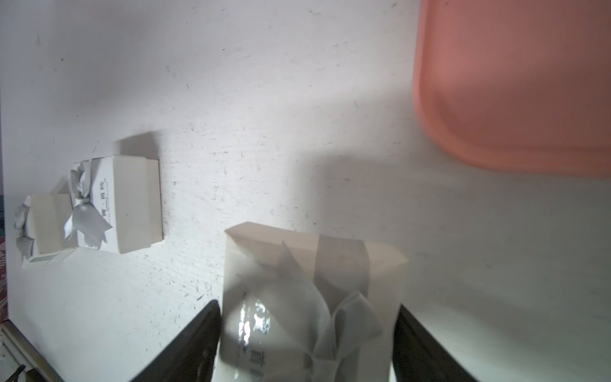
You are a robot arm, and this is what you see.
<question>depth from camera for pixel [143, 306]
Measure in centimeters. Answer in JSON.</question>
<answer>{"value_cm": 22.2}</answer>
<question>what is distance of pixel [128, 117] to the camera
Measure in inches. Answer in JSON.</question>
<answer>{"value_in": 8.7}</answer>
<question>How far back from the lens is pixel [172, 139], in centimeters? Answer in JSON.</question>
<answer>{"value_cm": 18.9}</answer>
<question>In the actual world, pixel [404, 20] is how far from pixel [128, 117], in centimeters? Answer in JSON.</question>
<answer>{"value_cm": 25.7}</answer>
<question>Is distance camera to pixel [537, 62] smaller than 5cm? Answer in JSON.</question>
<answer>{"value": false}</answer>
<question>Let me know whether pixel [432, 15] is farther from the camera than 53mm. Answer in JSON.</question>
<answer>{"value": true}</answer>
